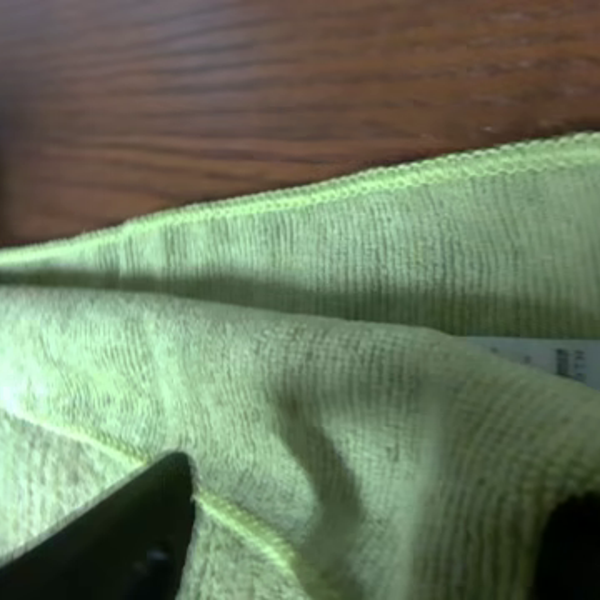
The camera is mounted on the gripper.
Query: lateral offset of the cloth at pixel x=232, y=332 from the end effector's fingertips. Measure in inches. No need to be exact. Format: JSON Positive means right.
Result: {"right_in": -1}
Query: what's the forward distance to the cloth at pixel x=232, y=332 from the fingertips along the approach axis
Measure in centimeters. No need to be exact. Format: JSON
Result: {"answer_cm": 3}
